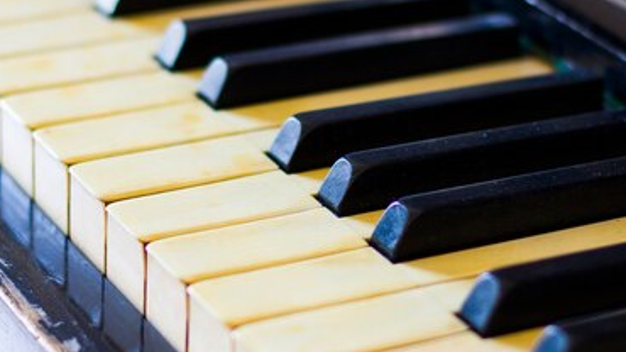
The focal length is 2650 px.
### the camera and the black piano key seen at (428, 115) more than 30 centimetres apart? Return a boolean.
true

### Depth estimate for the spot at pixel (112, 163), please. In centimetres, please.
52.9

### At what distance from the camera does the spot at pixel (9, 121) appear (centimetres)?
55.3

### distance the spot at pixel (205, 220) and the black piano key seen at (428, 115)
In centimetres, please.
6.3

